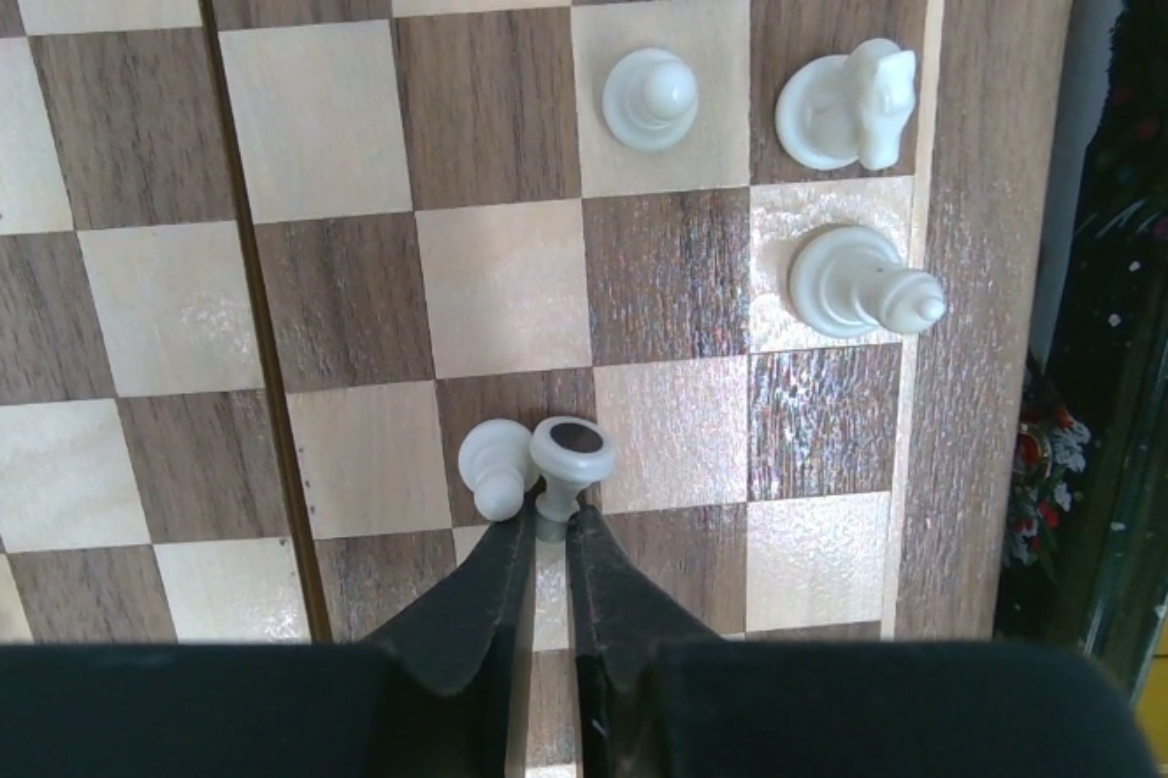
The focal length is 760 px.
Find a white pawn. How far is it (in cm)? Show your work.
Pixel: (652, 79)
Edges: (650, 48), (650, 150)
Size in pixels = 150 - 48 = 102 px
Actual size: about 1.7 cm
Distance = focal length * actual size / size in pixels = 760 * 1.7 / 102 = 12.7 cm
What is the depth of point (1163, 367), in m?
0.127
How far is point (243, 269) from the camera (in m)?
0.135
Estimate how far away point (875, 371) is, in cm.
14.6
